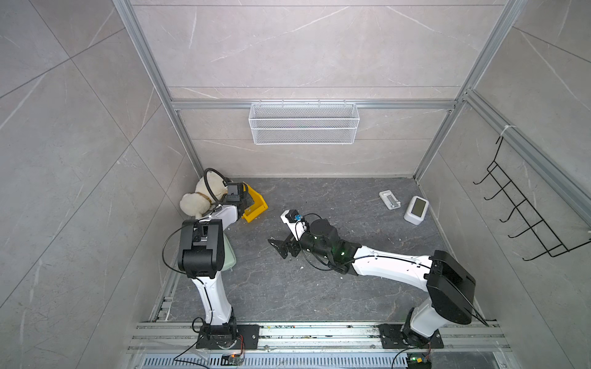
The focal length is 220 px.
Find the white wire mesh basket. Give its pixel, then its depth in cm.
(272, 126), 90.5 cm
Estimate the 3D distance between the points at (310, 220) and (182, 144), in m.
0.71
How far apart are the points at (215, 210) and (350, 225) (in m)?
0.61
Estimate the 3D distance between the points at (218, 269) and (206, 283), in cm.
5.9
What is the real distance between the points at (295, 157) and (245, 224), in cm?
42.5
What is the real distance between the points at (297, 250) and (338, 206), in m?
0.47
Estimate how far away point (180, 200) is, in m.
1.03
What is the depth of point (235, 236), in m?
1.00
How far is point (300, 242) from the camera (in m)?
0.68
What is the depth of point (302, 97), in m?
0.93
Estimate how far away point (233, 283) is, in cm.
87.0
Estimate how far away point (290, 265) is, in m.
0.91
